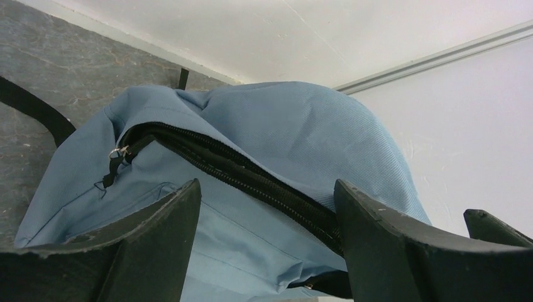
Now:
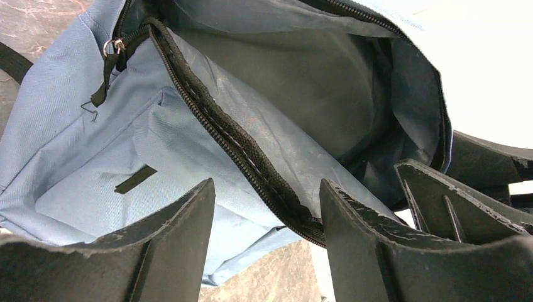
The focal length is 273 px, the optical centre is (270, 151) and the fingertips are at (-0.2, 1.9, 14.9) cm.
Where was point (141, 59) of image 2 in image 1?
[144, 160]
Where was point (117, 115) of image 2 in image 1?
[123, 196]
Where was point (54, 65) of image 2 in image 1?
[79, 145]
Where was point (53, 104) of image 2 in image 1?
[75, 175]
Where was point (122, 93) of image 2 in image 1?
[126, 183]
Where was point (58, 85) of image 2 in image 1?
[80, 161]
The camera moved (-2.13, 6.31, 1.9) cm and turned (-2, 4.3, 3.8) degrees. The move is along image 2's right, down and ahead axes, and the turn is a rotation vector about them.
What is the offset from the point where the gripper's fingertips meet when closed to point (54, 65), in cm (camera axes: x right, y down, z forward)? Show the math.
In image 1: (79, 145)
Lens distortion: small
With the camera's turn undone = (79, 145) rotated by (2, -4.3, -3.8) degrees = (46, 149)
Parallax in y = 149 − 65 = 84 px
Pixels from centre = 149 − 151 = -2 px
Depth = (focal length × move down − pixels from centre × move ahead) ÷ parallax = (273 × 6.31 − (-2) × 1.9) ÷ 84 = (1722.63 − (-3.8)) ÷ 84 = 1726.43 ÷ 84 = 20.6 cm
Right of the camera ≈ -16.6 cm
Down from the camera ≈ -6.6 cm
Offset = (right, down, depth) − fingertips = (-16.6, -6.6, 20.6) − (-0.2, 1.9, 14.9) = (-16.4, -8.5, 5.7) cm
Is that point where the fingertips would close? no
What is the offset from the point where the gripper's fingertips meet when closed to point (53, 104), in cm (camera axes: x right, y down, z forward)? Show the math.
In image 1: (75, 175)
Lens distortion: small
With the camera's turn undone = (75, 175) rotated by (2, -4.3, -3.8) degrees = (45, 181)
Parallax in y = 181 − 104 = 77 px
Pixels from centre = 181 − 151 = 30 px
Depth = (focal length × move down − pixels from centre × move ahead) ÷ parallax = (273 × 6.31 − 30 × 1.9) ÷ 77 = (1722.63 − 57) ÷ 77 = 1665.63 ÷ 77 = 21.6 cm
Right of the camera ≈ -17.5 cm
Down from the camera ≈ -3.8 cm
Offset = (right, down, depth) − fingertips = (-17.5, -3.8, 21.6) − (-0.2, 1.9, 14.9) = (-17.3, -5.7, 6.7) cm
Is that point where the fingertips would close? no
